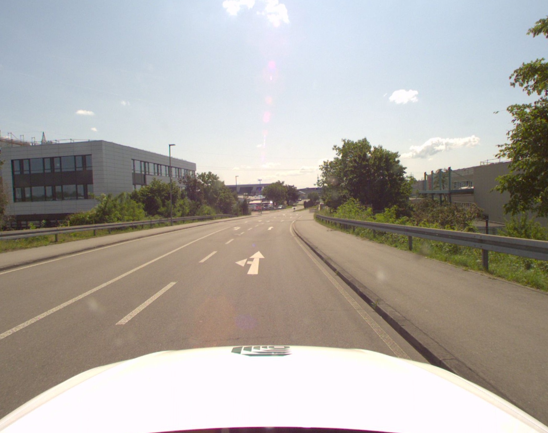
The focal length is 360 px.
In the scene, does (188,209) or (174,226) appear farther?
(188,209)

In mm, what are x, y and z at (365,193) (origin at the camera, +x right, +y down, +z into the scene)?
(7974, -2040, 32409)

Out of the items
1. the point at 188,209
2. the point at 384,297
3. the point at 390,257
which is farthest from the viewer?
the point at 188,209

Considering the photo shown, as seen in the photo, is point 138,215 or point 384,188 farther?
point 384,188

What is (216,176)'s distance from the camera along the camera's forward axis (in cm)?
6320

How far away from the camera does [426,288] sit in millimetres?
6131

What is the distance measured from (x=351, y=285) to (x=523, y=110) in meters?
6.19

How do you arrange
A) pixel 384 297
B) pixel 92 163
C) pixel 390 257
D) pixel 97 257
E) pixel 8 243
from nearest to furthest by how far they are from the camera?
pixel 384 297
pixel 390 257
pixel 97 257
pixel 8 243
pixel 92 163

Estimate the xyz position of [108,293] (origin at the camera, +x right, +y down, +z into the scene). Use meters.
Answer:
(-3.06, 1.39, 6.43)

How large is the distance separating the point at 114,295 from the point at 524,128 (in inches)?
352

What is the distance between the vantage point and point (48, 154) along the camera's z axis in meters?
52.7

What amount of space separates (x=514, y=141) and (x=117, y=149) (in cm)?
5598

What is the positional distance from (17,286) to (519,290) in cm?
928

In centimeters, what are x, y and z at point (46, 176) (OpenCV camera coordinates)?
(-3545, -613, 5335)

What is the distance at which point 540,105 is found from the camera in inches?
357

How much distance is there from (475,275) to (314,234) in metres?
13.2

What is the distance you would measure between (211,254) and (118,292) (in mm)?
5825

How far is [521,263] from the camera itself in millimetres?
7830

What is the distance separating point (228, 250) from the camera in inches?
534

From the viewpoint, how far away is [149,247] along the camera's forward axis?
14841 millimetres

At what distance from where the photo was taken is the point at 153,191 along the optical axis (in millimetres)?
40859

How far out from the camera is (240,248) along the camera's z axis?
14.2m

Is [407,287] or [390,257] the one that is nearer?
[407,287]
